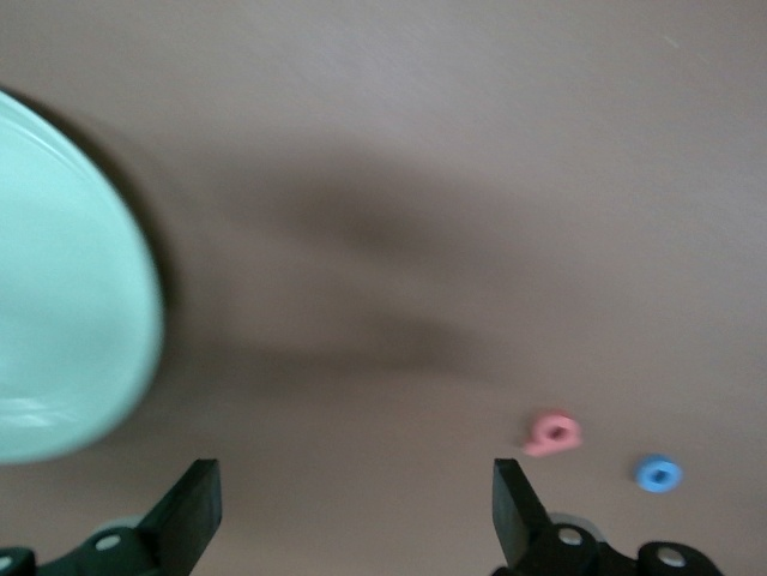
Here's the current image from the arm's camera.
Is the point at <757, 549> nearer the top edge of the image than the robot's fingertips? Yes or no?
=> No.
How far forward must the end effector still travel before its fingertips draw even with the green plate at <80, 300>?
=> Around 8.0 cm.
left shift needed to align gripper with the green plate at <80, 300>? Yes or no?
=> Yes.
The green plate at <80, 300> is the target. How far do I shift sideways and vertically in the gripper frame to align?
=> 14.9 cm left, 5.2 cm up.
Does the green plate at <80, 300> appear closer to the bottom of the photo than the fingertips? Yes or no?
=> No.
